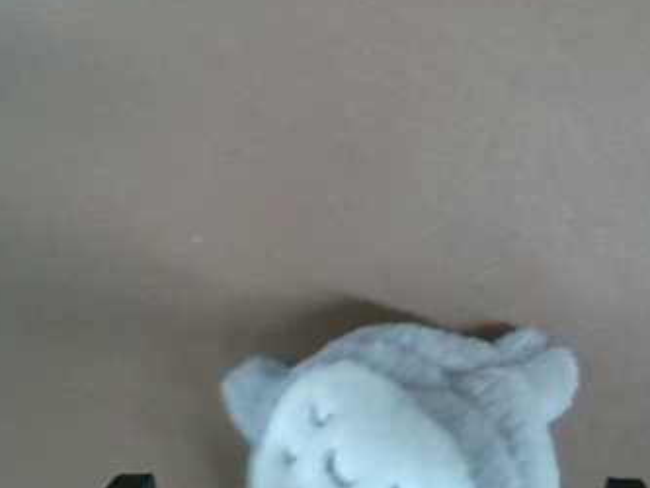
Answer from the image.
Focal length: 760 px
- Say how far the spot at 61,442 is from the spot at 194,248. Answer in mm.
- Approximately 71 millimeters
- how far away is the spot at 568,371 from the camera in this shot
Answer in mm.
- Approximately 230 millimeters
- If I drew a straight line from the spot at 280,276 to the spot at 106,235, how long would it be in mm?
- Approximately 52 millimeters
- Find the depth of the spot at 643,49. Answer in mm.
- Approximately 230 millimeters
